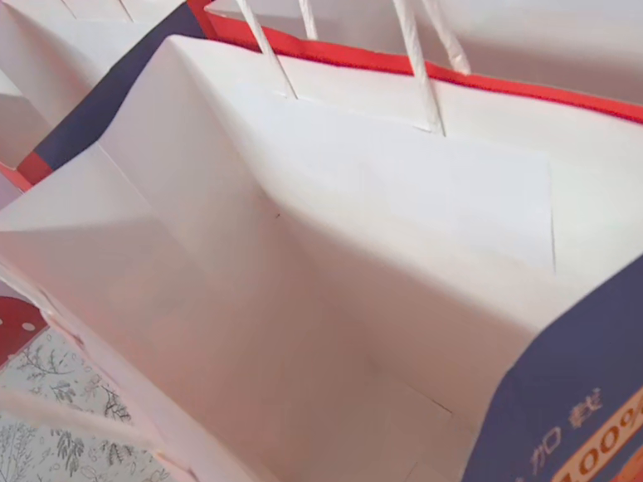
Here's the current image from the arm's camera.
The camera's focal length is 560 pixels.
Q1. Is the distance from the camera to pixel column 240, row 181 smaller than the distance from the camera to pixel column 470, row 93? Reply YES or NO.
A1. NO

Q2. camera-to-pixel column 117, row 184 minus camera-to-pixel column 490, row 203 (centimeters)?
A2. Around 7.6 cm deeper.

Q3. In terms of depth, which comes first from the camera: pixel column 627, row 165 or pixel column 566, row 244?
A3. Pixel column 627, row 165 sits closer.

